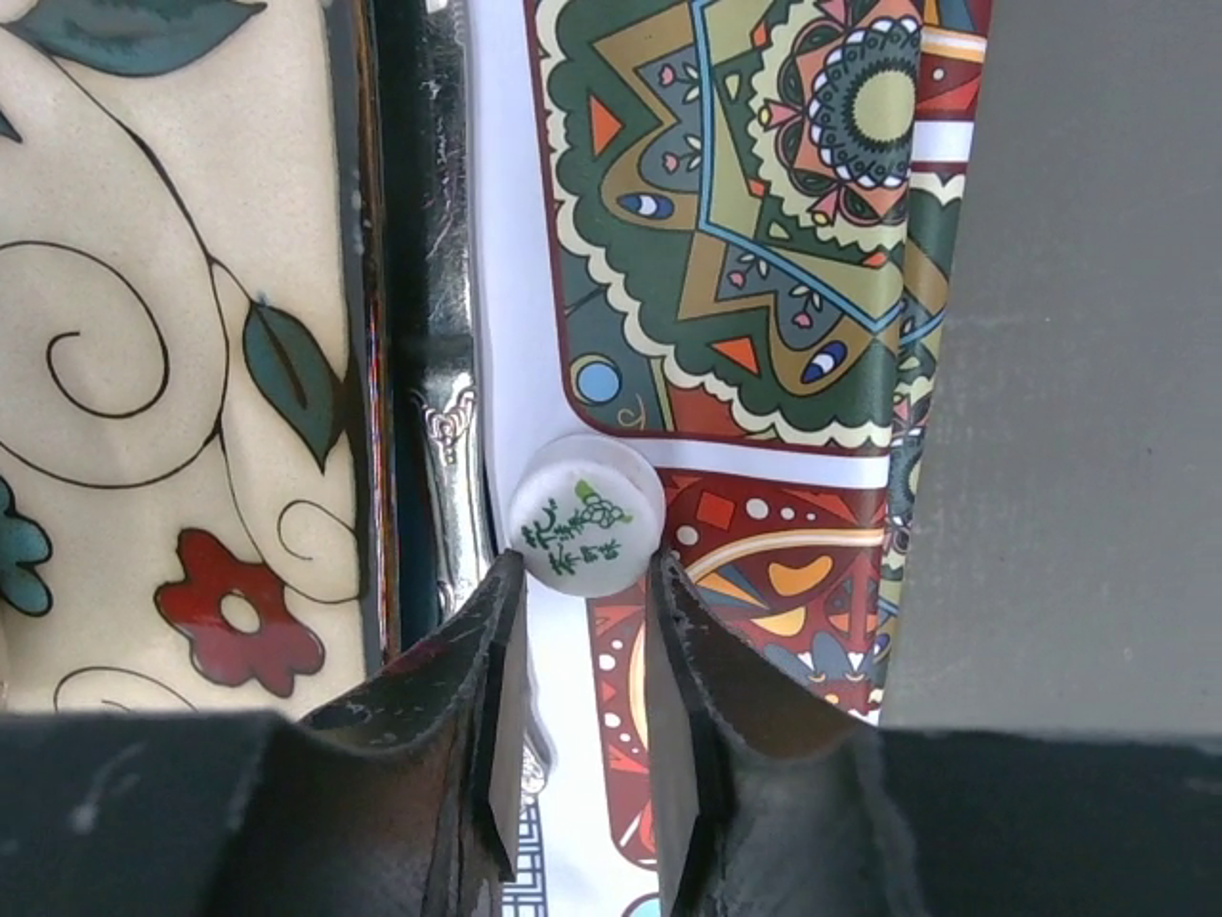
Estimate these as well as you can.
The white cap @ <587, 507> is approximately 2.7 centimeters in width.
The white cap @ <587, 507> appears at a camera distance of 13.4 centimeters.
